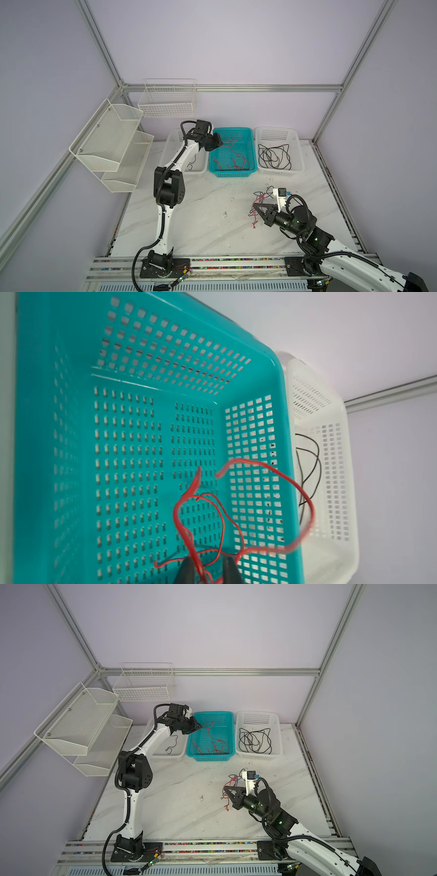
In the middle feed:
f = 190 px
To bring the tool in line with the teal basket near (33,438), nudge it left.
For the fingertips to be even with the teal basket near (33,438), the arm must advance 3.5 centimeters.
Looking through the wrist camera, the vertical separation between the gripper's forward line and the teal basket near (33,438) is 5.1 centimeters up.
